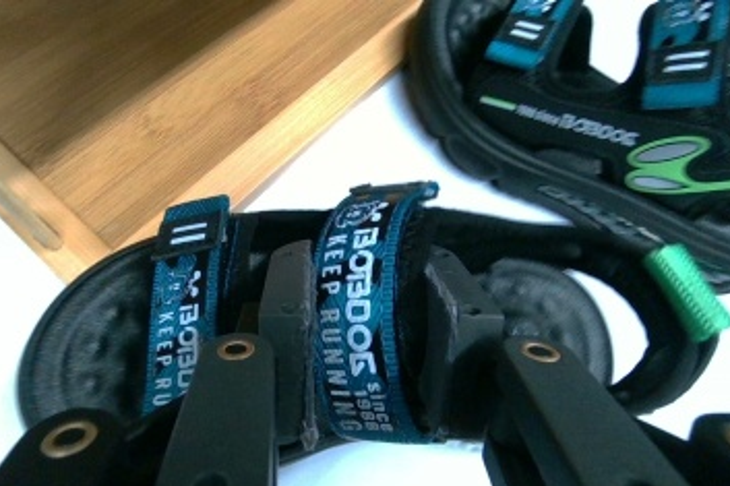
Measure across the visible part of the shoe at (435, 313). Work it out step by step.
Physical size ≈ 14.3 cm
Edges: (29, 342), (714, 294)
Apparent size = sqrt((714 - 29)^2 + (342 - 294)^2) = 687 px
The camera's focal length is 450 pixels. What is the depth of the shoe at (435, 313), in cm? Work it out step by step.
Distance = focal length * physical size / apparent size = 450 * 14.3 / 687 = 9.4 cm
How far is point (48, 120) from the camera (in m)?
0.194
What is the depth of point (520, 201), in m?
0.209
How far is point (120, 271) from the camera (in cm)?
11.7
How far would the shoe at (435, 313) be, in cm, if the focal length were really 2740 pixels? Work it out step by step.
Distance = focal length * physical size / apparent size = 2740 * 14.3 / 687 = 57.0 cm
